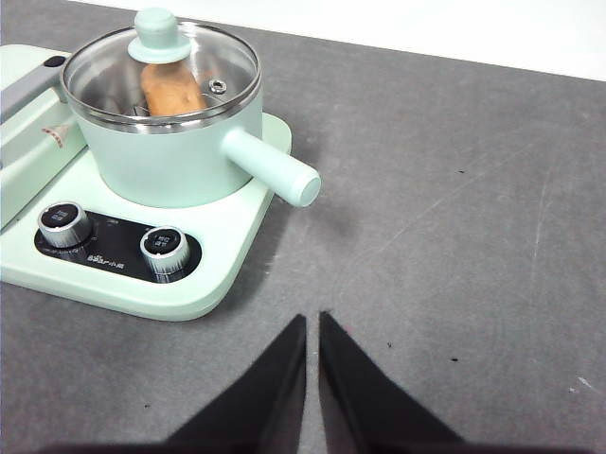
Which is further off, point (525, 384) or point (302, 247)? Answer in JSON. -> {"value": "point (302, 247)"}
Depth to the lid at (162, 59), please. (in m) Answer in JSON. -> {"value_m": 0.331}
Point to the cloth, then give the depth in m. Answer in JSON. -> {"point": null, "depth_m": null}
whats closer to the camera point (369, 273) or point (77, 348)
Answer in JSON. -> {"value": "point (77, 348)"}
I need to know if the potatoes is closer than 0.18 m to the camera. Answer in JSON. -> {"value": false}
